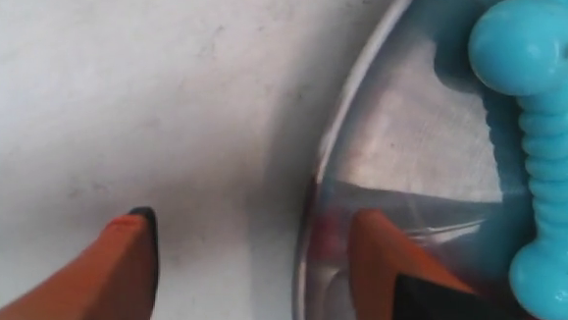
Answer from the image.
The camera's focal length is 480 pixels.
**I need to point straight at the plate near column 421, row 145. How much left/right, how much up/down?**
Just 5.6cm right and 0.4cm up.

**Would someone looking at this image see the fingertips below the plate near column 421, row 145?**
Yes.

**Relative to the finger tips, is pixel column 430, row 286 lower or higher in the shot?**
In the shot, pixel column 430, row 286 appears lower than the finger tips.

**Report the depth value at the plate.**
Approximately 16.5cm.

